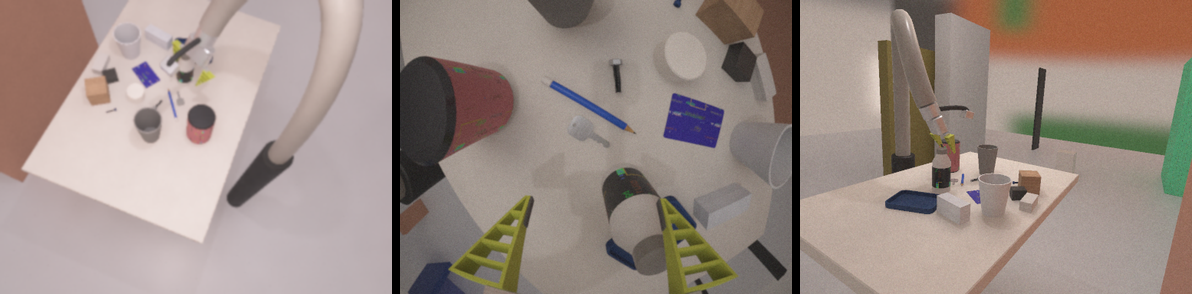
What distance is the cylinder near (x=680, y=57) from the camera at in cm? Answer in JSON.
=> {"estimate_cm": 15.3}
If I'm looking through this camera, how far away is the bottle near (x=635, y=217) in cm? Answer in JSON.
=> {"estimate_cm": 12.6}
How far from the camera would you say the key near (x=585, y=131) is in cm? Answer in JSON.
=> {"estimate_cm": 19.8}
